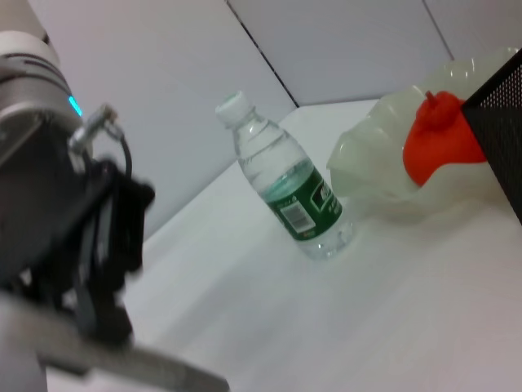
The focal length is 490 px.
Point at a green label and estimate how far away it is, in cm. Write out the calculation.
Location: (308, 211)
Edges: (284, 225), (331, 191)
Size in the image = √((331 - 284)² + (225 - 191)²) = 58 px
Actual size ≈ 5.5 cm
Distance = focal length · actual size / size in the image = 490 · 5.5 / 58 = 46.5 cm
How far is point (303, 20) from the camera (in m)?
0.741
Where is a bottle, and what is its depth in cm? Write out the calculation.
Location: (276, 165)
Edges: (228, 98), (337, 251)
Size in the image = √((337 - 228)² + (251 - 98)²) = 188 px
Actual size ≈ 17.9 cm
Distance = focal length · actual size / size in the image = 490 · 17.9 / 188 = 46.7 cm
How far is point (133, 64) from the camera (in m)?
0.821
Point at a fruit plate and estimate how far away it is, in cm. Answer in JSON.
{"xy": [369, 173], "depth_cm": 50.7}
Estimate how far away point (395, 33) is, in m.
0.618
